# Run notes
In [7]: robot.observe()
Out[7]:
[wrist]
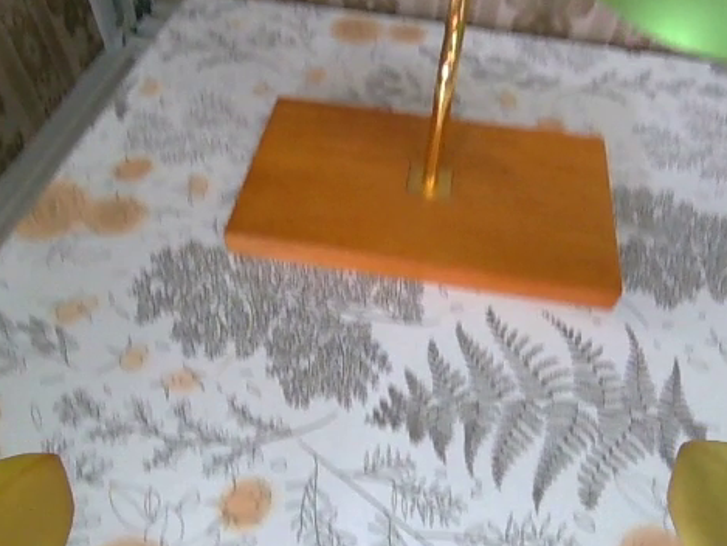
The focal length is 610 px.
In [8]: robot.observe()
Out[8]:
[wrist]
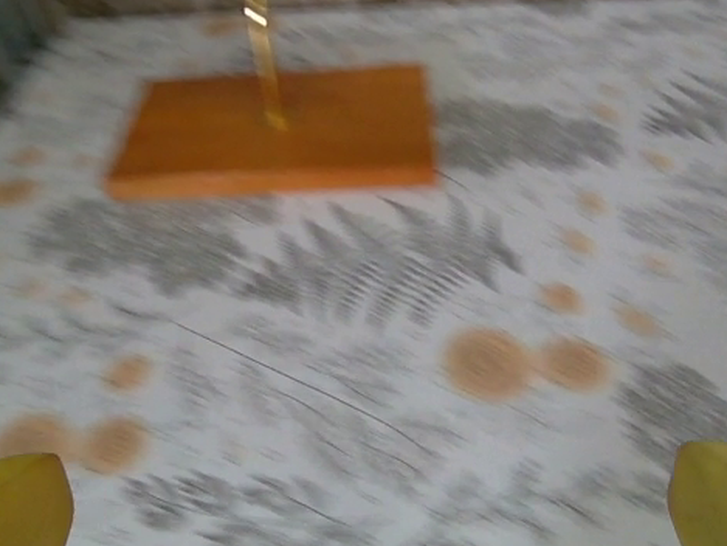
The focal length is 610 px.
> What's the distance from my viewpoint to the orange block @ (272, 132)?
About 39.7 cm
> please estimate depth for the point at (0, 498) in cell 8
About 7.9 cm
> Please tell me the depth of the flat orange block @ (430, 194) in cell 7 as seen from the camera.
About 34.6 cm
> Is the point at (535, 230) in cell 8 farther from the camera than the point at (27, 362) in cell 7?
Yes
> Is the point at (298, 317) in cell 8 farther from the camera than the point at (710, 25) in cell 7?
Yes
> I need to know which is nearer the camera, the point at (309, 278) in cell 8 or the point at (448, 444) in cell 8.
The point at (448, 444) in cell 8
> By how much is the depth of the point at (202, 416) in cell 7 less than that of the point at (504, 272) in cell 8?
4.5 cm
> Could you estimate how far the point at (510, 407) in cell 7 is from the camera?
About 28.9 cm
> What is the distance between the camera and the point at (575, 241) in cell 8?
About 33.9 cm
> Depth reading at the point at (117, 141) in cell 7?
About 39.1 cm
